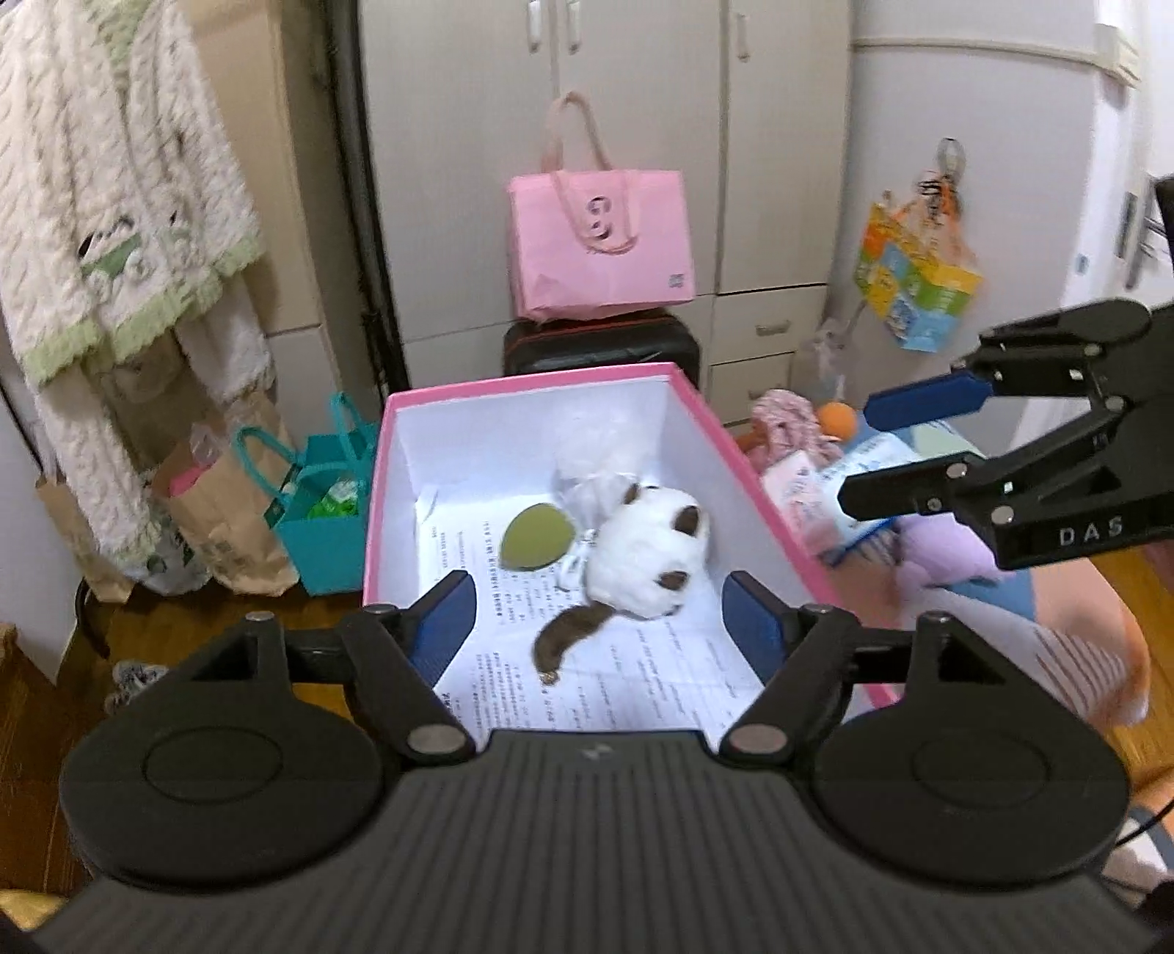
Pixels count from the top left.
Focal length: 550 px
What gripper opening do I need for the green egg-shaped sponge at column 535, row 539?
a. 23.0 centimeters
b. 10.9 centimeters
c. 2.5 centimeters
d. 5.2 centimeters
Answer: d
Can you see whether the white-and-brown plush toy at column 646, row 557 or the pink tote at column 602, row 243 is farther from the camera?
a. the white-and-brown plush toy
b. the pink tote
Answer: b
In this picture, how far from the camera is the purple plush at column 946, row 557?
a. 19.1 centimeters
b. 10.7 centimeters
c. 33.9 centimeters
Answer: c
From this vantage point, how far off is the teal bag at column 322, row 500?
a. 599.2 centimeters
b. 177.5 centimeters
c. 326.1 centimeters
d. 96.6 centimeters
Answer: d
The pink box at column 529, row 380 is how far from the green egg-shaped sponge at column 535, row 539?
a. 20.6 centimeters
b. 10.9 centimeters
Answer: b
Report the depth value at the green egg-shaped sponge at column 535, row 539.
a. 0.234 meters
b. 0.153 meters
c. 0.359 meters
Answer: c
